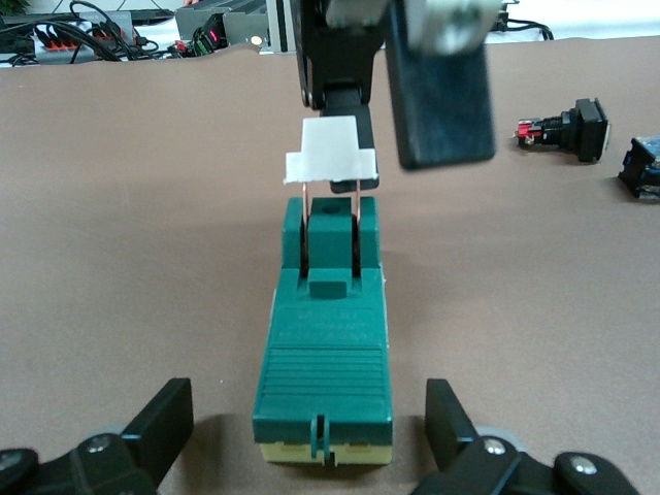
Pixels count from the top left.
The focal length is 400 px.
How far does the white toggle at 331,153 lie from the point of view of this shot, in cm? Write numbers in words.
eighteen centimetres
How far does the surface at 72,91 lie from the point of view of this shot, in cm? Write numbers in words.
fifty-one centimetres
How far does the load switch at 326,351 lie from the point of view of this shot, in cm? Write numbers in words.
fourteen centimetres
